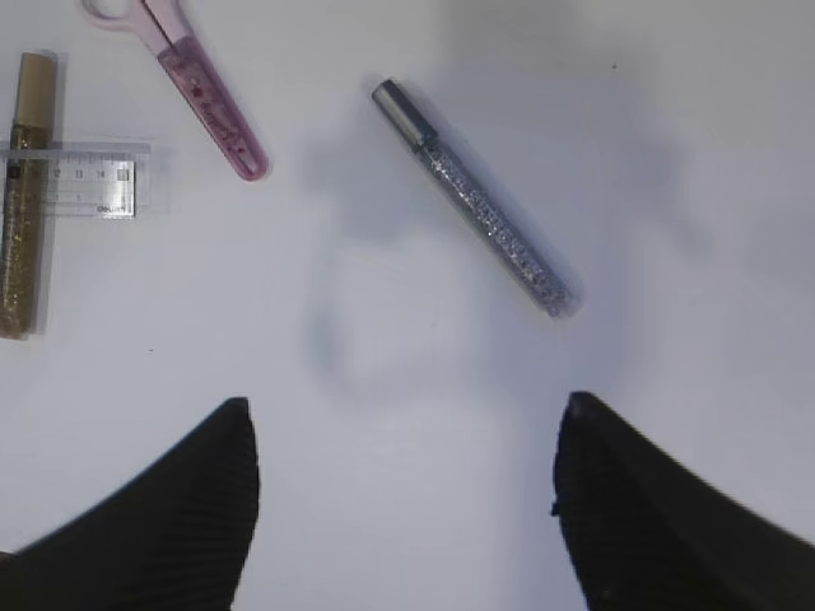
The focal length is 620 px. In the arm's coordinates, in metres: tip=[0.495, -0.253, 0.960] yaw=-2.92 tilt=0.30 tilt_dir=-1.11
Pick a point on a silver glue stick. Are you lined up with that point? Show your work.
Silver glue stick: pixel (478, 201)
Spot straight below the gripper: (423, 288)
Gap right in the image ≈ 0.023 m
Gap up in the image ≈ 0.040 m
Image right, in the arm's axes = (cos(yaw), sin(yaw)) = (cos(-2.92), sin(-2.92)) = (-0.976, -0.220)
Image up, in the arm's axes = (-sin(yaw), cos(yaw)) = (0.220, -0.976)
Move = gap right * image right + gap up * image up = 0.023 * (-0.976, -0.220) + 0.040 * (0.220, -0.976) = (-0.014, -0.044) m
Goal = tip + move = (0.495, -0.253) + (-0.014, -0.044) = (0.481, -0.297) m
Length of the move = sqrt((-0.014)^2 + (-0.044)^2) = 0.046 m
Lined up (within 0.02 m)? 0.046 >= 0.02, so no
